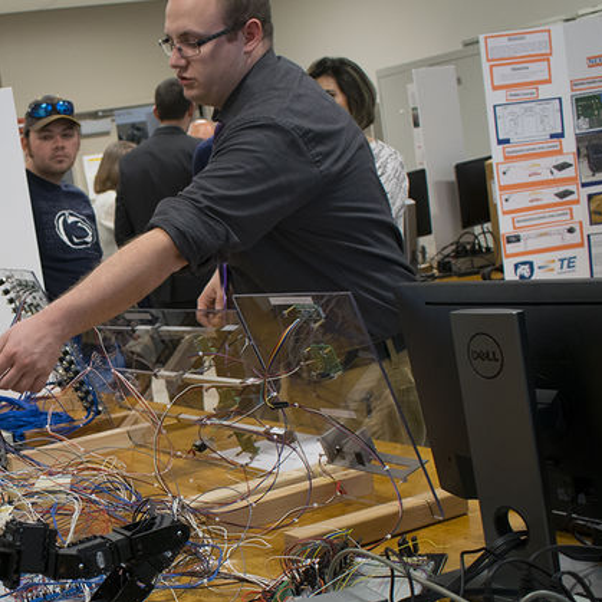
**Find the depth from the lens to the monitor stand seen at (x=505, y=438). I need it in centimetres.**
186 cm

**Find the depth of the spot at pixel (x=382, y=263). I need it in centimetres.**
271 cm

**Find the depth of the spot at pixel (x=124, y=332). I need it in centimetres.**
279 cm

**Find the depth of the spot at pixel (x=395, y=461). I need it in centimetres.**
228 cm

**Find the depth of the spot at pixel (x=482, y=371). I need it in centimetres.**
186 cm

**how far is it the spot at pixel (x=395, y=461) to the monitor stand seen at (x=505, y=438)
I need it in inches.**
17 in

